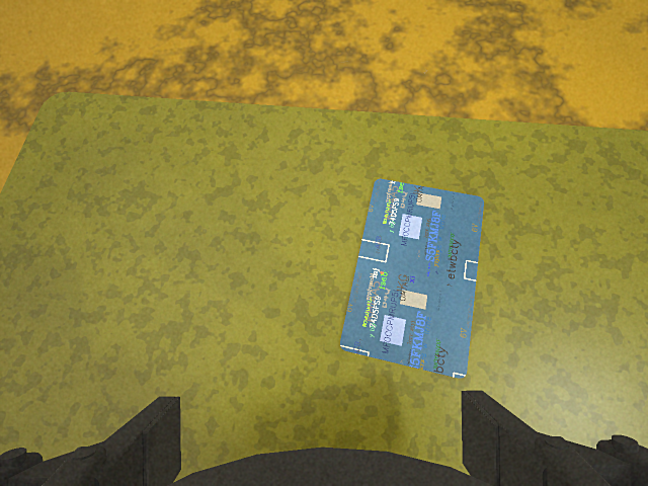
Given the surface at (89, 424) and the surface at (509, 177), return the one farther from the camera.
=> the surface at (509, 177)
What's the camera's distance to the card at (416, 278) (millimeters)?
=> about 166 mm
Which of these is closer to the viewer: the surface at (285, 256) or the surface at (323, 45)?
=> the surface at (285, 256)
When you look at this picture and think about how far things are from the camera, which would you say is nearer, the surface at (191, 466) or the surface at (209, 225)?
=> the surface at (191, 466)
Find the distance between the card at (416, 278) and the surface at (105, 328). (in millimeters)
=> about 144 mm
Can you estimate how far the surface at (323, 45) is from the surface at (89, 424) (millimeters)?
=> about 229 mm
